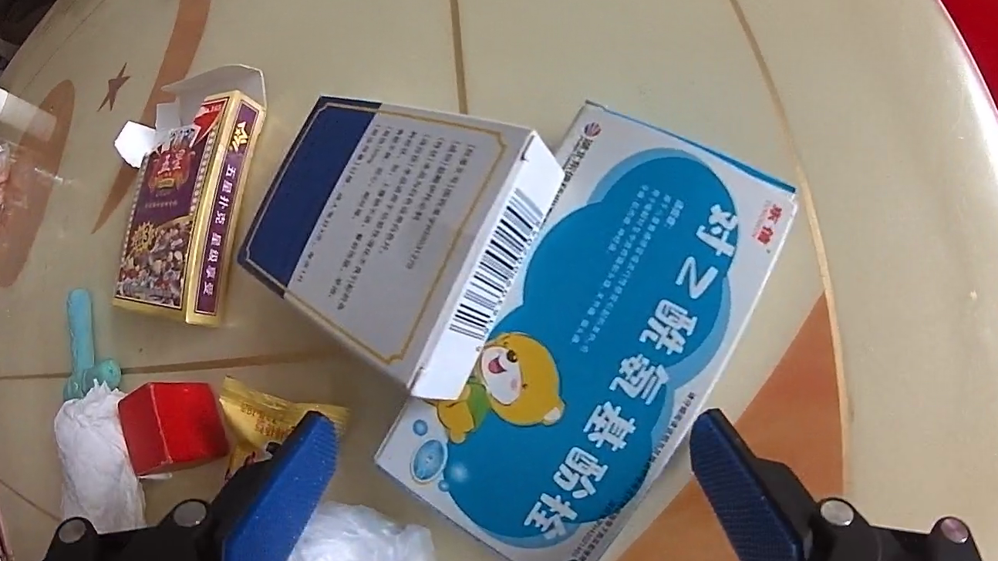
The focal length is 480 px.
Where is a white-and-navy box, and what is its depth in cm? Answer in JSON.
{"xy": [393, 220], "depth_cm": 10.8}
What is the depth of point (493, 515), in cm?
10.5
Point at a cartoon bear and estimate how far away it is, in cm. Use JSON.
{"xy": [522, 380], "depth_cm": 10.8}
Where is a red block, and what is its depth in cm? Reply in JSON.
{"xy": [173, 428], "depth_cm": 12.7}
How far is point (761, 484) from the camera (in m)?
0.077
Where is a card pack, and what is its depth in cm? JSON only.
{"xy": [185, 213], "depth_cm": 14.4}
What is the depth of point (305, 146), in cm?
13.2
